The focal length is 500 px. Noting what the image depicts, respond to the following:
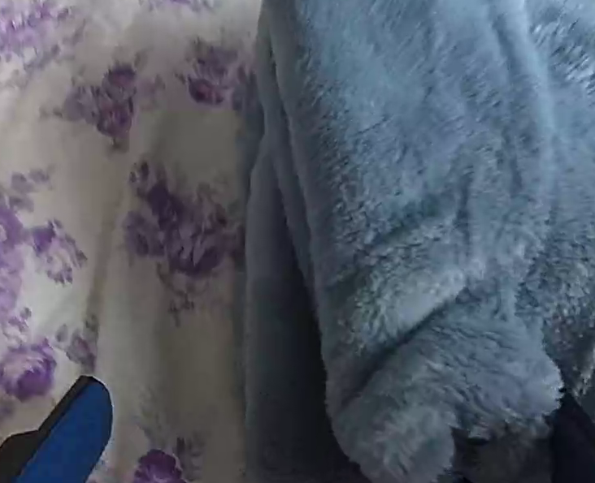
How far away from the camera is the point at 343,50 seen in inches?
4.70

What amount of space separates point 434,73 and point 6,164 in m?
0.160

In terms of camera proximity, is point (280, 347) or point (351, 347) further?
point (280, 347)

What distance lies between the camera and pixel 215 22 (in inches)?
9.90

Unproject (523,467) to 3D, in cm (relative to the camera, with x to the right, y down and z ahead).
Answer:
(4.6, 4.7, 8.8)

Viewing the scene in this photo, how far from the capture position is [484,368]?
0.278ft

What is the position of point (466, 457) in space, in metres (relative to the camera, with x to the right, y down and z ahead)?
(0.032, 0.042, 0.085)

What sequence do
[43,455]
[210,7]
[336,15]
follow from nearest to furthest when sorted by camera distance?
[43,455] < [336,15] < [210,7]

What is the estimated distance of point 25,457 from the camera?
0.072m

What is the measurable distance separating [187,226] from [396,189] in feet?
0.297

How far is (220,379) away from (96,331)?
0.132ft

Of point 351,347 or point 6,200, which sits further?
point 6,200

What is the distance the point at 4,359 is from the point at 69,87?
129 mm

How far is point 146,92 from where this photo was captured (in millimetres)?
204

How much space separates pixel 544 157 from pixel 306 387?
0.082 m

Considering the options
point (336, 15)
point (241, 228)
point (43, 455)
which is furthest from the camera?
point (241, 228)

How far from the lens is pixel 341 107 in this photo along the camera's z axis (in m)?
0.114

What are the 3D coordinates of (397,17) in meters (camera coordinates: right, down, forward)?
(0.027, -0.061, 0.123)

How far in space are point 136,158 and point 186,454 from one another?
0.109 metres

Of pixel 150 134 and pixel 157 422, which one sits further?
pixel 150 134

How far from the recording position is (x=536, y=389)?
0.084 m

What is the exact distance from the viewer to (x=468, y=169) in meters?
0.106

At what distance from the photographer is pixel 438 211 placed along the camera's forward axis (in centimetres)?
10.2
